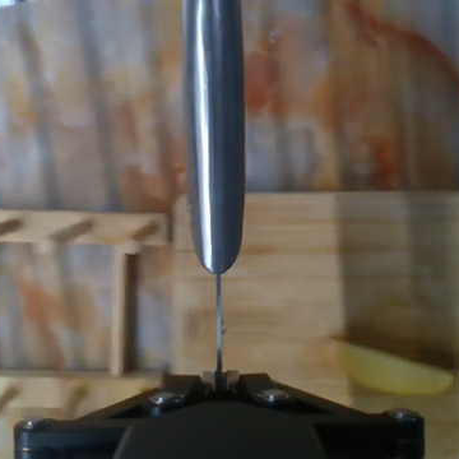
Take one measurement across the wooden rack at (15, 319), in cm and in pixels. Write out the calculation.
True size ≈ 12.7 cm
Endpoints: (15, 211), (15, 406)
Size in the image = 406 - 211 = 195 px
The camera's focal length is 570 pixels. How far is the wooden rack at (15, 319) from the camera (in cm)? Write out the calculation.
Depth = focal length * true size / size in the image = 570 * 12.7 / 195 = 37.1 cm
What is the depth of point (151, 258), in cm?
35.9
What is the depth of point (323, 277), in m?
0.362
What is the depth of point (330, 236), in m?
0.360
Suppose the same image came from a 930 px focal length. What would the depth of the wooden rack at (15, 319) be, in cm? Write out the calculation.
Depth = focal length * true size / size in the image = 930 * 12.7 / 195 = 60.6 cm
